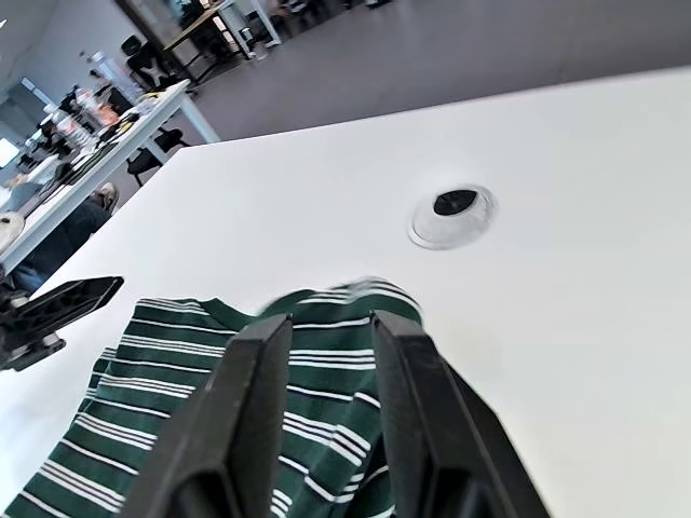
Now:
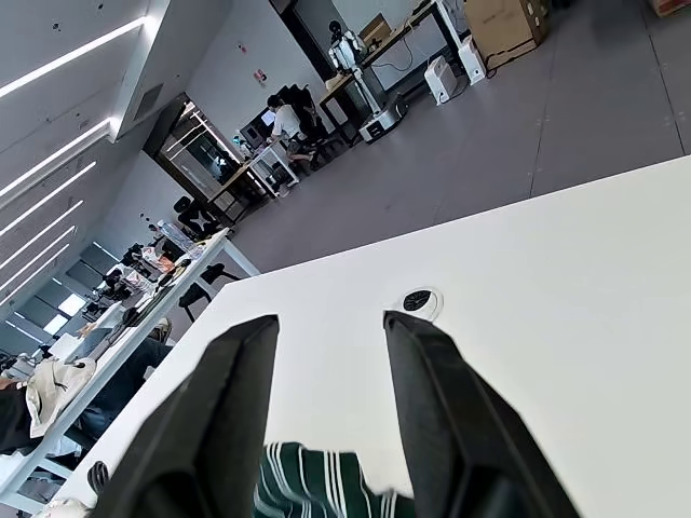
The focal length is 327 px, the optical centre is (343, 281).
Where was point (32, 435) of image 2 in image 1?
out of view
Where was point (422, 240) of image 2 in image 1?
[458, 117]
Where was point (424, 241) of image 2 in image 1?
[461, 119]
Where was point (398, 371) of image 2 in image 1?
on the gripper
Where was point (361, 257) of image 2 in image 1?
[366, 132]
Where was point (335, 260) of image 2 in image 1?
[329, 133]
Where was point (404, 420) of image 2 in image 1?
on the gripper
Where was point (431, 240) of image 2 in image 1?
[471, 119]
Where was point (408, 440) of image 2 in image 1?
on the gripper
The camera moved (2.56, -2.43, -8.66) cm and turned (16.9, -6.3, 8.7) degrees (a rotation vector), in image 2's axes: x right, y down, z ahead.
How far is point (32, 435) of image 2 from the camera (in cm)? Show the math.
In image 1: out of view, so can't triangulate
Depth by eye: about 103.6 cm
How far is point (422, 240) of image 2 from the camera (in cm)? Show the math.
In image 1: (458, 117)
Lens distortion: small
Without the rotation = (458, 117) rotated by (-16.9, 6.3, -8.7) degrees = (468, 204)
Disparity in x = 468 - 422 = 46 px
Pixels from centre = 468 - 343 = 125 px
Depth = (focal length * move right - pixels from centre * move ahead) / disparity = (327 * 2.56 - 125 * (-8.66)) / 46 = (837.12 - (-1082.5)) / 46 = 1919.62 / 46 = 41.7 cm
